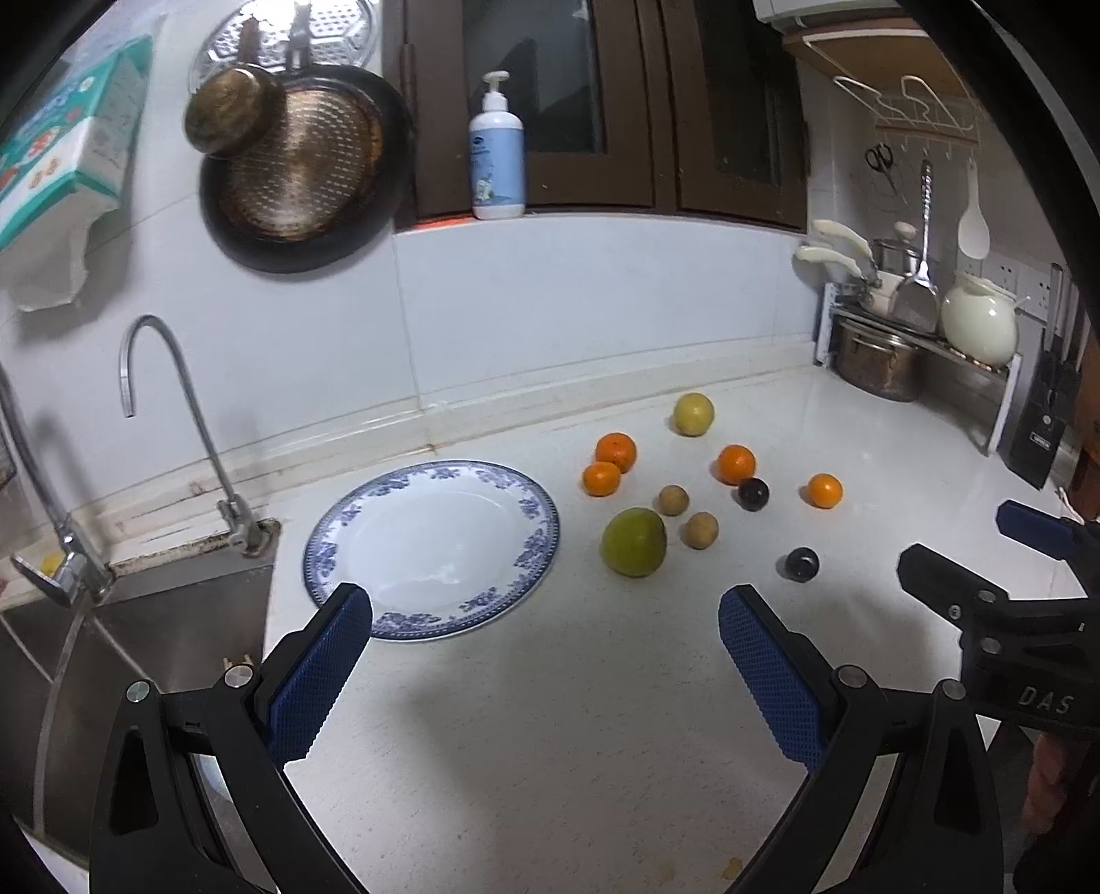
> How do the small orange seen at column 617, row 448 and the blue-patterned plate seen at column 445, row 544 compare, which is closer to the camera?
The blue-patterned plate.
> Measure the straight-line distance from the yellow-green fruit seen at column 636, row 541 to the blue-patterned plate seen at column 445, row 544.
Approximately 155 mm.
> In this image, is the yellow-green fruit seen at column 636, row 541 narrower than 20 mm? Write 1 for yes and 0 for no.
0
